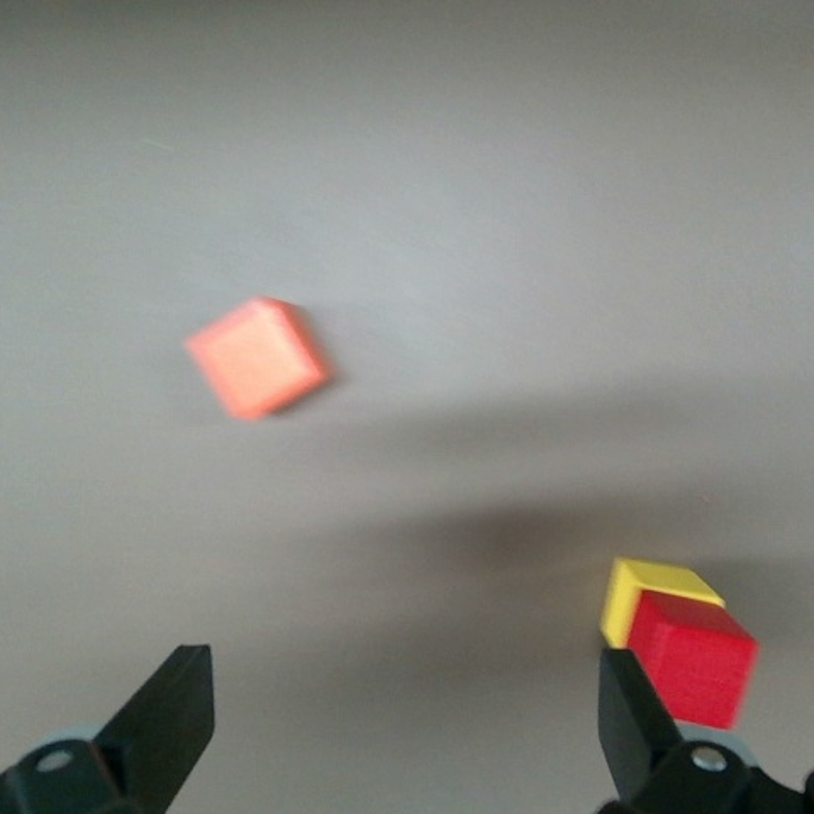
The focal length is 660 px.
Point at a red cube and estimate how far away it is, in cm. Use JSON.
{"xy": [699, 657], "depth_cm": 32.2}
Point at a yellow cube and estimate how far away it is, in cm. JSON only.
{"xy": [635, 575], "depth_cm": 38.4}
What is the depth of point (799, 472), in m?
0.408
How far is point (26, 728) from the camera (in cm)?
42.1
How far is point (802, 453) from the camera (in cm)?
40.6
